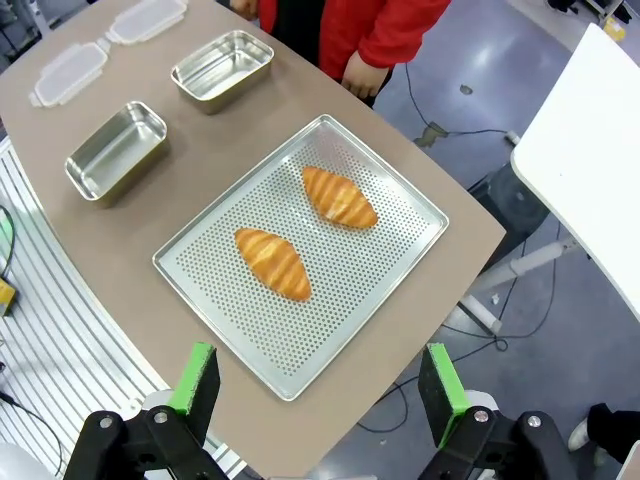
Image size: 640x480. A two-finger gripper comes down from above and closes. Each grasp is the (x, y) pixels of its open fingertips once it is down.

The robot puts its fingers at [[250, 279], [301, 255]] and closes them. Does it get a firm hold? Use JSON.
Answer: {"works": true}

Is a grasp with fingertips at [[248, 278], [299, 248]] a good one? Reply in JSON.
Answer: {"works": true}

